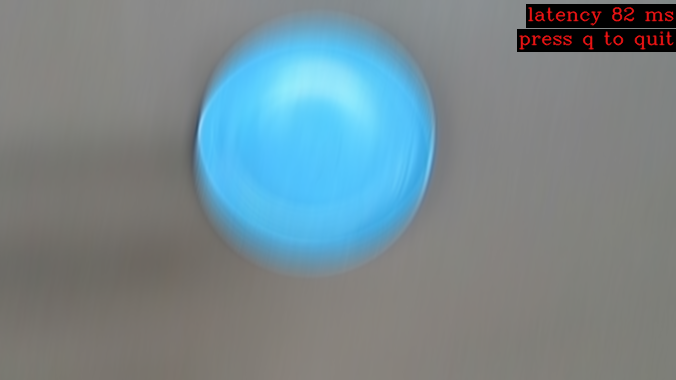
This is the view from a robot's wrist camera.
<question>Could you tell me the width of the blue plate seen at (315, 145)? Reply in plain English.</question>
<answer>20.0 cm, roughly.</answer>
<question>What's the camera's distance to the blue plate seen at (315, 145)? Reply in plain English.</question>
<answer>The depth is 61.5 cm.</answer>
